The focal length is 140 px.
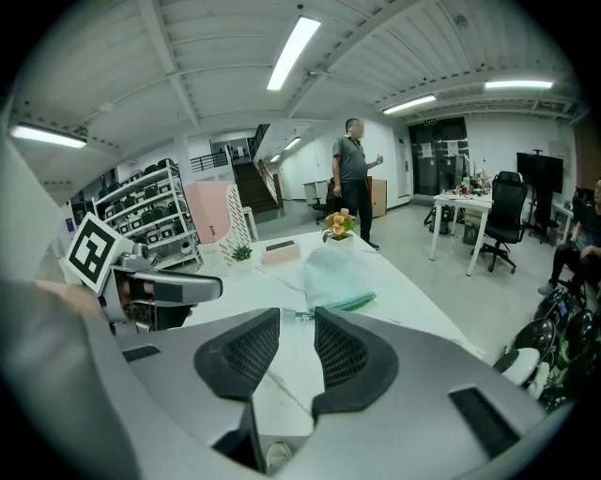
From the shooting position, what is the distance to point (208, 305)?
32.6 cm

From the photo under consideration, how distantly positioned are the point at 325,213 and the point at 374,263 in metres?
3.400

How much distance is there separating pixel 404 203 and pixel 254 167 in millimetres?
5280

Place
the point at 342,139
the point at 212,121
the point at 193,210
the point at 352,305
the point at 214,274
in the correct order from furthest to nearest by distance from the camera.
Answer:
the point at 212,121 > the point at 342,139 > the point at 214,274 > the point at 193,210 > the point at 352,305

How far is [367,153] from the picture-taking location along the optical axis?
2875 millimetres

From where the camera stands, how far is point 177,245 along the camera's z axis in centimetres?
262.2

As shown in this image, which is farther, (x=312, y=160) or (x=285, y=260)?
(x=312, y=160)

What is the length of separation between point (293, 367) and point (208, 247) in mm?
409

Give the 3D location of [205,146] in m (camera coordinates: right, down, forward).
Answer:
(-2.837, -2.777, 3.402)

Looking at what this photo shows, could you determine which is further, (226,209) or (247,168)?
(247,168)

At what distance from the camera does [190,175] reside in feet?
7.725

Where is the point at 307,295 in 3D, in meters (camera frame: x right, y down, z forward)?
(0.019, 0.128, 0.299)

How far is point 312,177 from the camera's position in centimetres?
458.4

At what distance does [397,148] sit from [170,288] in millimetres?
5074

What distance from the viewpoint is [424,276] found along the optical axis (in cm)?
117.6

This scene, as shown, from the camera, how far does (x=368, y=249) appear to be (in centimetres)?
45.8

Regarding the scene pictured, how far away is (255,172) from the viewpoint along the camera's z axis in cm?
484.1

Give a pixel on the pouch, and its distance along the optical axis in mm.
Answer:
[334, 280], 314 mm
